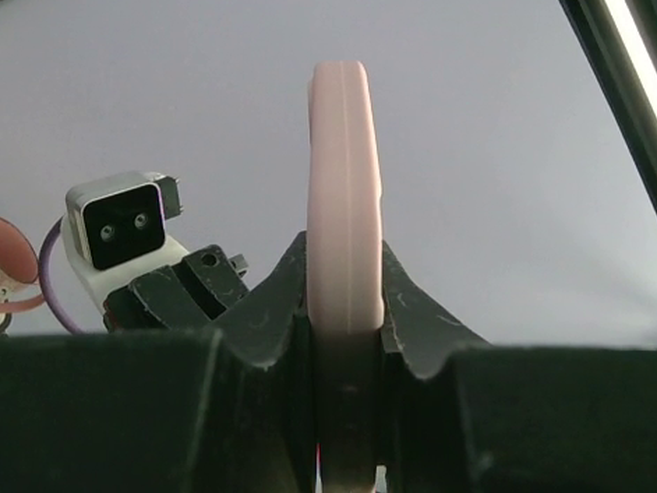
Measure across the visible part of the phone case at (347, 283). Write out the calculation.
True span ≈ 1.2 cm
Opposite edges: (306, 285), (381, 283)
Span in pixels = √((381 - 306)² + (285 - 283)²) = 75 px
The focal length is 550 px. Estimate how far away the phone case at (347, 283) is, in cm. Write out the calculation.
Distance = focal length × true span / span in pixels = 550 × 1.2 / 75 = 8.8 cm
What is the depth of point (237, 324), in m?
0.084
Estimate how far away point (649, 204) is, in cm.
92.1
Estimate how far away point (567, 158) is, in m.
0.887
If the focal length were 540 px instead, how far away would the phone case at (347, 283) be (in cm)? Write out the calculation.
Distance = focal length × true span / span in pixels = 540 × 1.2 / 75 = 8.6 cm
